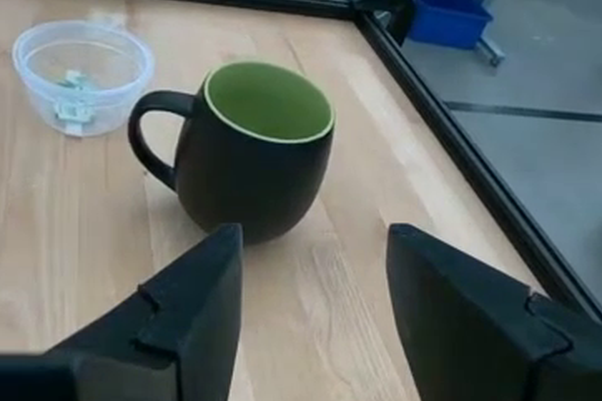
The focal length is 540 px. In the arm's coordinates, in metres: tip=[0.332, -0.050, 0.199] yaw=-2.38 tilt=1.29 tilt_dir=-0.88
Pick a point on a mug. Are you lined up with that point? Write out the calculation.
Mug: pixel (245, 175)
Spot straight below the gripper: below the image
Error right in the image: about 0.008 m
Error up in the image: about 0.169 m
Image right, in the arm's axes = (cos(yaw), sin(yaw)) = (cos(-2.38), sin(-2.38)) = (-0.724, -0.690)
Image up, in the arm's axes = (-sin(yaw), cos(yaw)) = (0.690, -0.724)
Move = error right * image right + error up * image up = 0.008 * (-0.724, -0.690) + 0.169 * (0.690, -0.724) = (0.111, -0.128) m
New position = tip + move = (0.332, -0.050) + (0.111, -0.128) = (0.443, -0.178) m
Distance to move = sqrt(0.111^2 + (-0.128)^2) = 0.169 m
Lined up (within 0.02 m)? 0.169 >= 0.02, so no
